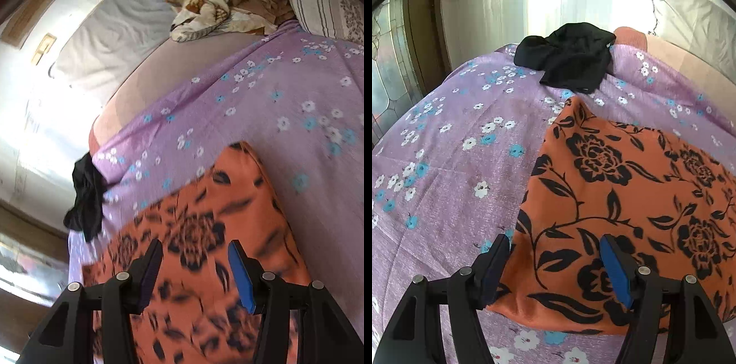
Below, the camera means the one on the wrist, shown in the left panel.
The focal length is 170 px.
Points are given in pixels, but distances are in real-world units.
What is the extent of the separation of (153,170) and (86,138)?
1.946 ft

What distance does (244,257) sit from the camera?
0.09m

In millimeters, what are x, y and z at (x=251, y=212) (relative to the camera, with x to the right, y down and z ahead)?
(67, 29, 154)

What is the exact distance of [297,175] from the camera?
0.519ft

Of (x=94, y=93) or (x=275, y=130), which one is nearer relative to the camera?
(x=275, y=130)

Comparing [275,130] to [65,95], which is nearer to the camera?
[275,130]

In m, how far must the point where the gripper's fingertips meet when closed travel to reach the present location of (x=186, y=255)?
0.06

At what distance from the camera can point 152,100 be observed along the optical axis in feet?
1.45

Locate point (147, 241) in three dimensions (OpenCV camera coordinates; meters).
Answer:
(-0.055, 0.093, 0.256)

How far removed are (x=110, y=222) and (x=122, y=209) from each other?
0.209ft

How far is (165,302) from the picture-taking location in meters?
0.16

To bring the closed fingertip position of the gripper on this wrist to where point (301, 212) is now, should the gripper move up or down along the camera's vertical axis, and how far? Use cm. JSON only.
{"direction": "up", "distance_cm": 2.0}

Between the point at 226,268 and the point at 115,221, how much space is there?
0.37 m

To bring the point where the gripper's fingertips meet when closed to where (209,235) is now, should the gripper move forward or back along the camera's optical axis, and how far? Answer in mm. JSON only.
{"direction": "forward", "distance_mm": 50}

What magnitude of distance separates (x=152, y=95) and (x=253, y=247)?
45.8 centimetres

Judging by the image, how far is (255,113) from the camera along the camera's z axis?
0.828 ft

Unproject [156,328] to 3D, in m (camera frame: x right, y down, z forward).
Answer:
(-0.034, 0.171, 0.147)

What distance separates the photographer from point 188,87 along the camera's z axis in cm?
40.3

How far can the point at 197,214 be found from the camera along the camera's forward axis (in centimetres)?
20.7

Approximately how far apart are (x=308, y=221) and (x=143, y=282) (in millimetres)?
150

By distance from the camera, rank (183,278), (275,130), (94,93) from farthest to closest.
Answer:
(94,93) → (275,130) → (183,278)

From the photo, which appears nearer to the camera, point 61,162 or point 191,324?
point 191,324

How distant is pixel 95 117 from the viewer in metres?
0.71

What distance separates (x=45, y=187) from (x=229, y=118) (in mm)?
1177

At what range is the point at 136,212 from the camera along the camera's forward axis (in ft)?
1.23

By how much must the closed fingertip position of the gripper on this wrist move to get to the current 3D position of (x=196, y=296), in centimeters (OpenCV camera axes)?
(0.4, 6.5, 1.7)

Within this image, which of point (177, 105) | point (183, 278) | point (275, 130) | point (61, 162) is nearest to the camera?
point (183, 278)
